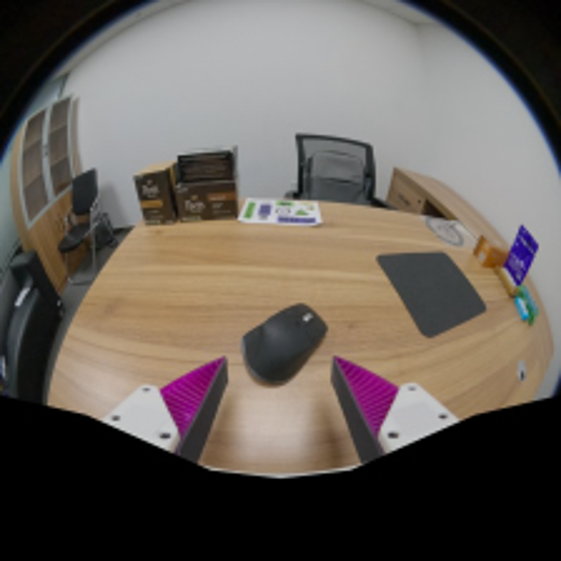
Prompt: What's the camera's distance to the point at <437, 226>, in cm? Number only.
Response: 57.0

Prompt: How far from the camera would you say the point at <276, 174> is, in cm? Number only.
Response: 157.9

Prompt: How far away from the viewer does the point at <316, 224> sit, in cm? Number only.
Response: 49.7

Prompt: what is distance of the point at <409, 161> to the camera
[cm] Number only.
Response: 141.4

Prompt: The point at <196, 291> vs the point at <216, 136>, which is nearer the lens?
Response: point at <196, 291>

